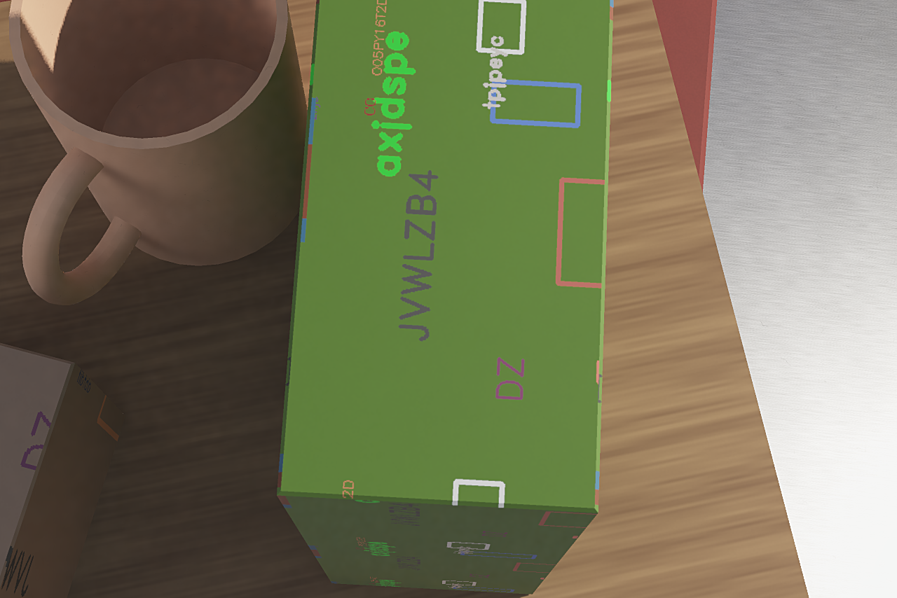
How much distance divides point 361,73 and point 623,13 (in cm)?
24.5

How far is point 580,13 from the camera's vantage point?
349mm

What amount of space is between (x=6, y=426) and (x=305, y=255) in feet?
0.500

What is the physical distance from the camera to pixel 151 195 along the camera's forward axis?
0.474 metres

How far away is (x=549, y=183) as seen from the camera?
0.339 m

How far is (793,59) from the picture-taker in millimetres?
1385

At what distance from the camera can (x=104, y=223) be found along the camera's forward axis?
54.8cm

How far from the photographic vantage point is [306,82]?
1.844 feet

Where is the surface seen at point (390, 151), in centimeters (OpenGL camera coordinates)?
(-1.2, 3.1, -34.1)

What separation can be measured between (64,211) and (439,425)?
6.64 inches

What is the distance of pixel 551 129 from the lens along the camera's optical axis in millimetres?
342

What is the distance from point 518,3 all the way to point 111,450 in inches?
9.49

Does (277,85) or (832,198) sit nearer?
(277,85)

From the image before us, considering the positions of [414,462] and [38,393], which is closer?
[414,462]

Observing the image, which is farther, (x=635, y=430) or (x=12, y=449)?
(x=635, y=430)

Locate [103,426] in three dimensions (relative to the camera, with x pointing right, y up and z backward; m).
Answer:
(-0.106, -0.039, -0.505)

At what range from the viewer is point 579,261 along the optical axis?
335mm
